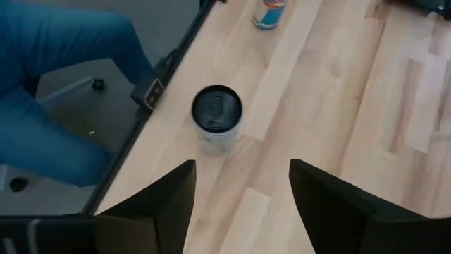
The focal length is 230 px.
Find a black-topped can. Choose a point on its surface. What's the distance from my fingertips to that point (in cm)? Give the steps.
Where the fingertips would meet: at (245, 167), depth ≈ 10.9 cm
Black-topped can: at (216, 117), depth ≈ 24.2 cm
Ahead = object depth - fingertip depth = 24.2 - 10.9 = 13.3 cm
Right of the fingertips ≈ -1.8 cm
Down from the fingertips ≈ -3.0 cm
Total distance = √(ahead² + right² + down²) = √(13.3² + (-1.8)² + (-3.0)²) = 13.8 cm
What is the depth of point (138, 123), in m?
0.394
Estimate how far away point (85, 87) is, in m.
1.286
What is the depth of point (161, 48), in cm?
135.0
